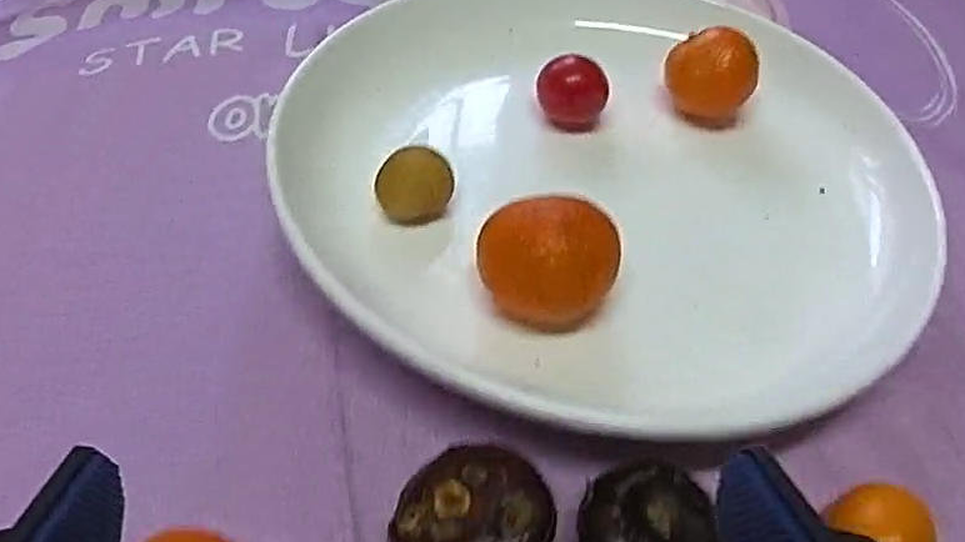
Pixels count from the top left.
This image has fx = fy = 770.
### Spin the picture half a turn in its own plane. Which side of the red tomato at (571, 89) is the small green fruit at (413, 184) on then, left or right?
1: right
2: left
1

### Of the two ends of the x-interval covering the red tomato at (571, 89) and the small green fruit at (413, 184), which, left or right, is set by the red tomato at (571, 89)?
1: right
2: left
1

